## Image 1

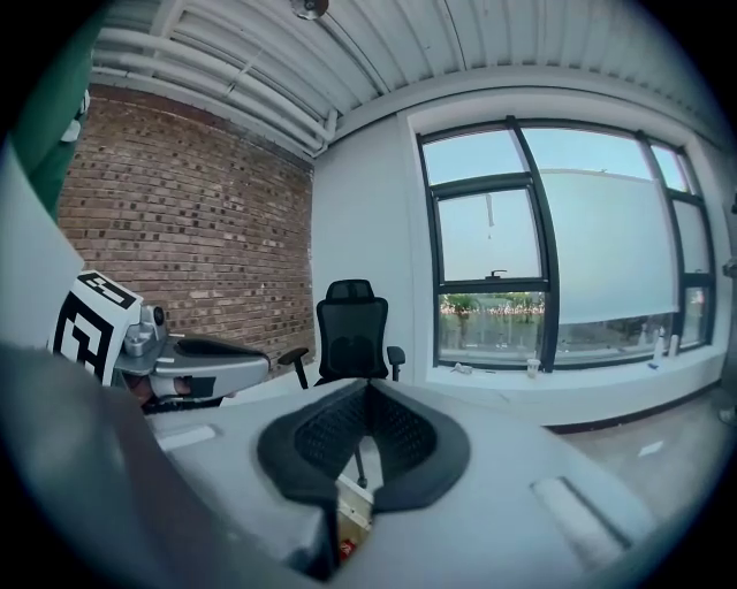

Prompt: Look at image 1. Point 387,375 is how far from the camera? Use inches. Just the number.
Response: 44.8

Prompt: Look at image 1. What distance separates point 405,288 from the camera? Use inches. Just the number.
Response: 47.5

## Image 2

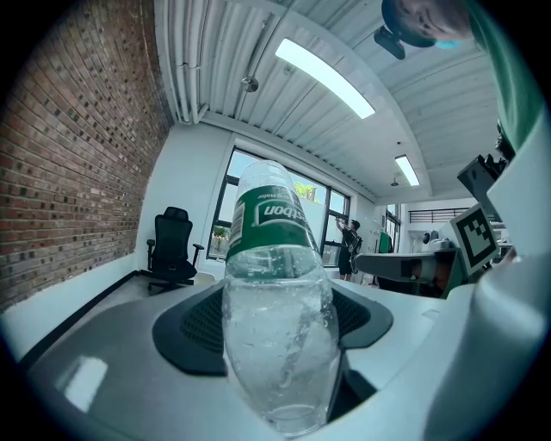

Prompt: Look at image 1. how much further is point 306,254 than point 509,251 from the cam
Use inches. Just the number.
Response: 21.2

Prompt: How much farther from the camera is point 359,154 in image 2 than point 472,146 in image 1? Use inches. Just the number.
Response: 43.9

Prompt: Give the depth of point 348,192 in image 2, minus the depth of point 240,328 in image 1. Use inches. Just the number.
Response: 93.7

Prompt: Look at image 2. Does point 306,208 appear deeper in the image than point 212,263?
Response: yes

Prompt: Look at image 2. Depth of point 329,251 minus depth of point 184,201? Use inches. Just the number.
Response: 64.7

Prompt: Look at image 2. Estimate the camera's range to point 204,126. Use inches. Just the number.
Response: 71.4

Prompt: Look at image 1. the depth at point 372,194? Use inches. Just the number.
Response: 51.8

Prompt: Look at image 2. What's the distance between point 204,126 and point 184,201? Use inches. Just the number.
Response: 54.3

